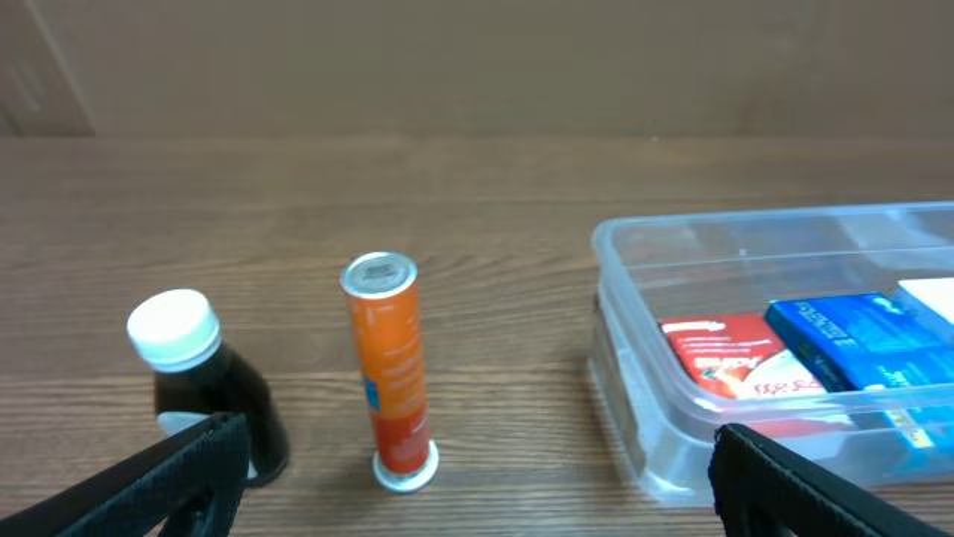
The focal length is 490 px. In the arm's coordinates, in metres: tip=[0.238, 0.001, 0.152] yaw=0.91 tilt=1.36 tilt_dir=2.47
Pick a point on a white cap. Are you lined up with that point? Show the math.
White cap: pixel (173, 321)
Where the gripper would land if lowered vertically: below the picture
Error right in the picture ≈ -0.120 m
Error up in the picture ≈ 0.085 m
Picture right, in the arm's axes = (cos(yaw), sin(yaw)) = (cos(0.91), sin(0.91)) = (0.614, 0.790)
Picture up, in the arm's axes = (-sin(yaw), cos(yaw)) = (-0.790, 0.614)
Move = error right × picture right + error up × picture up = -0.120 × (0.614, 0.790) + 0.085 × (-0.790, 0.614) = (-0.141, -0.043) m
Target = tip + move = (0.238, 0.001) + (-0.141, -0.043) = (0.097, -0.042) m
Length of the move = √((-0.141)² + (-0.043)²) = 0.147 m
Lined up (within 0.02 m)? 0.147 ≥ 0.02, so no
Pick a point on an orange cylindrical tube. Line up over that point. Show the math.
Orange cylindrical tube: pixel (379, 278)
Where the gripper would land if lowered vertically: below the picture
Error right in the picture ≈ -0.036 m
Error up in the picture ≈ 0.085 m
Picture right, in the arm's axes = (cos(yaw), sin(yaw)) = (cos(0.91), sin(0.91)) = (0.614, 0.790)
Picture up, in the arm's axes = (-sin(yaw), cos(yaw)) = (-0.790, 0.614)
Move = error right × picture right + error up × picture up = -0.036 × (0.614, 0.790) + 0.085 × (-0.790, 0.614) = (-0.089, 0.024) m
Target = tip + move = (0.238, 0.001) + (-0.089, 0.024) = (0.149, 0.025) m
Length of the move = √((-0.089)² + 0.024²) = 0.092 m
Already lined up (within 0.02 m)? 0.092 ≥ 0.02, so no
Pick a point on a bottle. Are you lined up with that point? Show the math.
Bottle: pixel (206, 381)
Where the gripper would land if lowered vertically: below the picture
Error right in the picture ≈ -0.114 m
Error up in the picture ≈ 0.078 m
Picture right, in the arm's axes = (cos(yaw), sin(yaw)) = (cos(0.91), sin(0.91)) = (0.614, 0.790)
Picture up, in the arm's axes = (-sin(yaw), cos(yaw)) = (-0.790, 0.614)
Move = error right × picture right + error up × picture up = -0.114 × (0.614, 0.790) + 0.078 × (-0.790, 0.614) = (-0.132, -0.042) m
Target = tip + move = (0.238, 0.001) + (-0.132, -0.042) = (0.106, -0.041) m
Length of the move = √((-0.132)² + (-0.042)²) = 0.139 m
Lined up (within 0.02 m)? 0.139 ≥ 0.02, so no
